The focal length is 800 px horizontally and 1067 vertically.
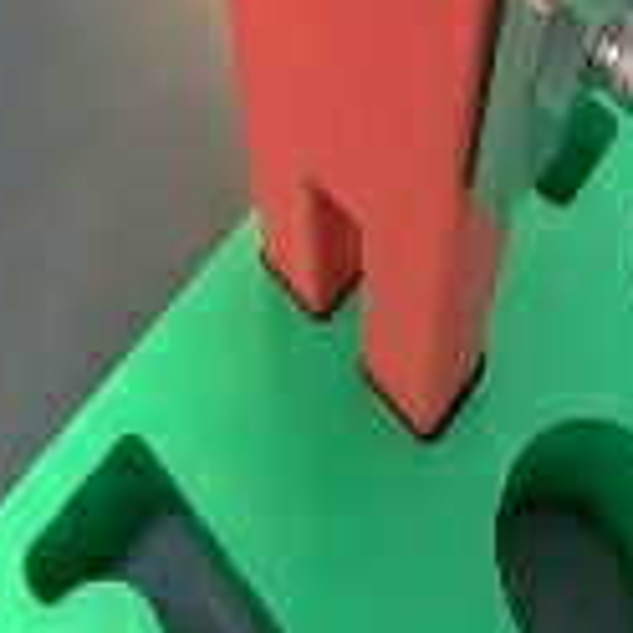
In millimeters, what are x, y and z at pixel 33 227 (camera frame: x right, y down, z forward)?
(-106, -25, 297)

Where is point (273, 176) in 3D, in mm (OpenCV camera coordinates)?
(-10, -26, 192)

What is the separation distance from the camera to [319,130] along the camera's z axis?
15.9cm

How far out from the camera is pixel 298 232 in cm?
20.1

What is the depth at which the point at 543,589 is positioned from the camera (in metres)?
0.25

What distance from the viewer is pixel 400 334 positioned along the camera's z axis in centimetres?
18.6

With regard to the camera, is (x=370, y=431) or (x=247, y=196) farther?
(x=247, y=196)

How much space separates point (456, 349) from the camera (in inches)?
7.49

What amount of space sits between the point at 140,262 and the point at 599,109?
16.4 cm

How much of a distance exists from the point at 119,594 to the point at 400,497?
0.236 ft

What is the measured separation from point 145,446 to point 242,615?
2.06 inches

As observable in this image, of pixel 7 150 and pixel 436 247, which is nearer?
pixel 436 247

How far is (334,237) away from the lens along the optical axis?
0.679ft

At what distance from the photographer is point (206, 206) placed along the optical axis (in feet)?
0.98

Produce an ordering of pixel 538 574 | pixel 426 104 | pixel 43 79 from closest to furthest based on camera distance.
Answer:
pixel 426 104 → pixel 538 574 → pixel 43 79

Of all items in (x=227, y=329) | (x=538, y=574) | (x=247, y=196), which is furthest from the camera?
(x=247, y=196)

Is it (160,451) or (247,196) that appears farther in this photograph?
(247,196)

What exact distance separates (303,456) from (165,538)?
0.06m

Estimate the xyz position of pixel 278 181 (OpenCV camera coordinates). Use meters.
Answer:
(-0.009, -0.025, 0.191)

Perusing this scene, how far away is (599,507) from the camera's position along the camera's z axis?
0.24 m

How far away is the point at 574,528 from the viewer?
25.2 centimetres

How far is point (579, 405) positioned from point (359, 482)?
0.199 ft

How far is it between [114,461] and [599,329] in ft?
0.45
